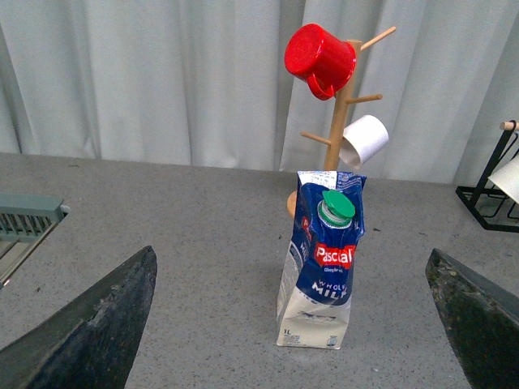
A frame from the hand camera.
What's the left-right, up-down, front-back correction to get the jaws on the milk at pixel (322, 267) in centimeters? right by 4.4 centimeters, down by 12.2 centimeters, forward by 13.2 centimeters
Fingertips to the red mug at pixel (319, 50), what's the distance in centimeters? about 35.4 centimeters
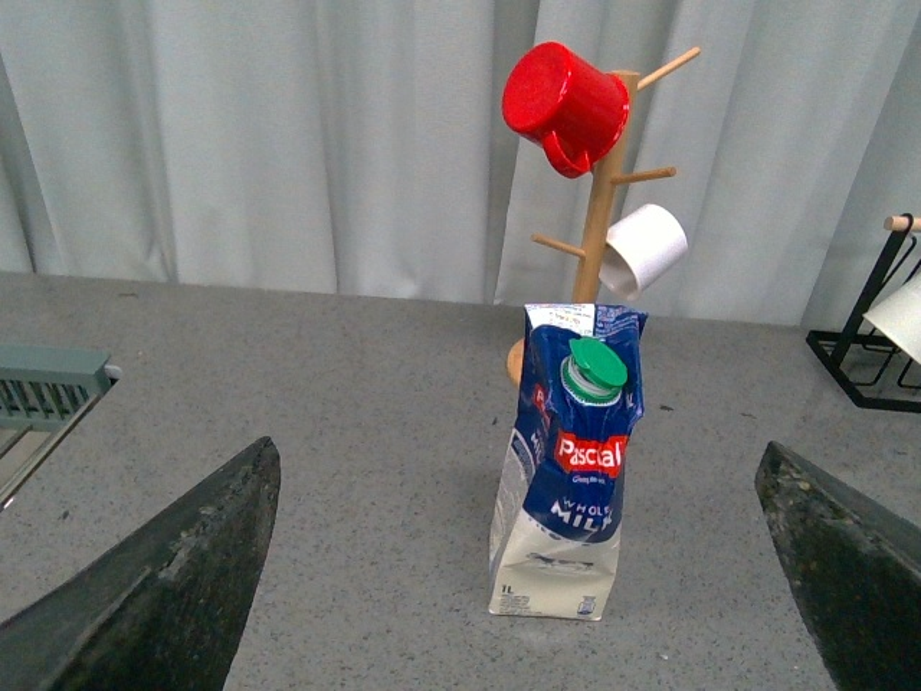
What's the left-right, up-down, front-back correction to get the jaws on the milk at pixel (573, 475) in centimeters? right by 4.5 centimeters, down by 12.2 centimeters, forward by 13.1 centimeters
